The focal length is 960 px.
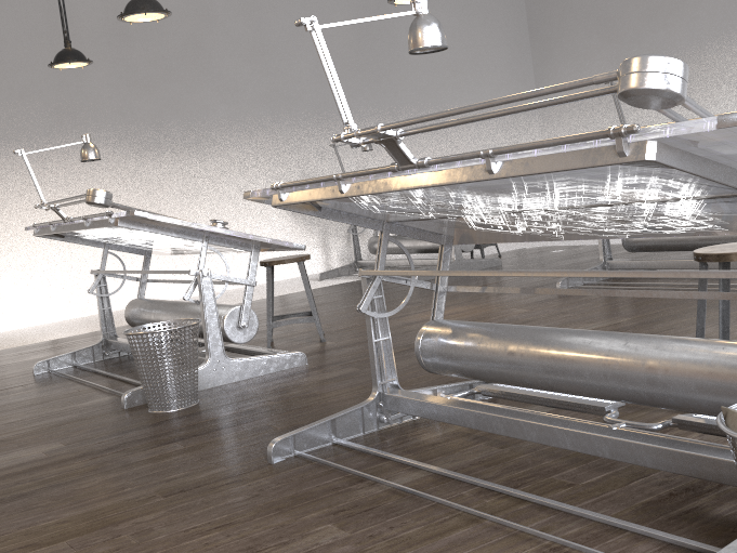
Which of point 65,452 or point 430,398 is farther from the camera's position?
point 65,452

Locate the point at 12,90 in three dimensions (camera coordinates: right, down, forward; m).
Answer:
(-3.36, -1.76, 9.06)

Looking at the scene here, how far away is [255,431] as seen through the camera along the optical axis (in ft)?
12.2

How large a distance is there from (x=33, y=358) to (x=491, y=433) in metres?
4.48

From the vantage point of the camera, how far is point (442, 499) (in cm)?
258

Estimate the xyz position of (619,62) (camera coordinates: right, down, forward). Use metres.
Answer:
(3.00, -2.56, 11.30)

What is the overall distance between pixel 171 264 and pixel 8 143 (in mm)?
1970

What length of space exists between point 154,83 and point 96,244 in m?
4.11

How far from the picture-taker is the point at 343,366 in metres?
4.84

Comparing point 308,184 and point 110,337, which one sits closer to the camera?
point 308,184

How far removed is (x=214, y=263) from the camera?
10.2 metres

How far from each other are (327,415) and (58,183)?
633 cm

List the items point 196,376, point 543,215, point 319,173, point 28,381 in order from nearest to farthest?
point 543,215, point 196,376, point 28,381, point 319,173

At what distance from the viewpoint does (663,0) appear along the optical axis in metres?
10.6

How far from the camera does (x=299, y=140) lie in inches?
421

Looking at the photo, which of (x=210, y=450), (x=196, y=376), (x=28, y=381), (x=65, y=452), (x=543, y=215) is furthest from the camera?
(x=28, y=381)

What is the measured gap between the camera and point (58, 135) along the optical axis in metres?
9.29

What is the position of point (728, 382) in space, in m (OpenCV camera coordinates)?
(0.88, 0.26, 2.32)

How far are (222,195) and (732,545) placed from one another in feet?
28.7

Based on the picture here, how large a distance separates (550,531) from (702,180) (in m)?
0.90

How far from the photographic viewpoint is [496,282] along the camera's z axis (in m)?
7.52

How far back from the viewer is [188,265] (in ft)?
32.9

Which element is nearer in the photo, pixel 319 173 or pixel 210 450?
pixel 210 450
